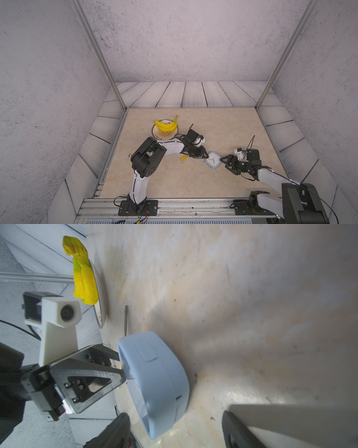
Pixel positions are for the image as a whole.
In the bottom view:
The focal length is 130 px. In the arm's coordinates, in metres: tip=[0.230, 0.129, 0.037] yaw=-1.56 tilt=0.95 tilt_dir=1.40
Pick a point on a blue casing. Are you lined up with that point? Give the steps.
Blue casing: at (159, 379)
Spot straight below the gripper: (203, 397)
Gap right in the image ~ -0.019 m
Gap up in the image ~ 0.021 m
Image right, in the arm's axes = (cos(yaw), sin(yaw)) = (cos(-1.56), sin(-1.56)) = (0.011, -1.000)
Image up, in the arm's axes = (-sin(yaw), cos(yaw)) = (1.000, 0.011)
Move = gap right * image right + gap up * image up = -0.019 * (0.011, -1.000) + 0.021 * (1.000, 0.011) = (0.021, 0.019) m
New position = tip + move = (0.230, 0.129) + (0.021, 0.019) = (0.251, 0.148) m
Length of the move = sqrt(0.021**2 + 0.019**2) = 0.028 m
Lined up (within 0.02 m)? 0.028 >= 0.02, so no
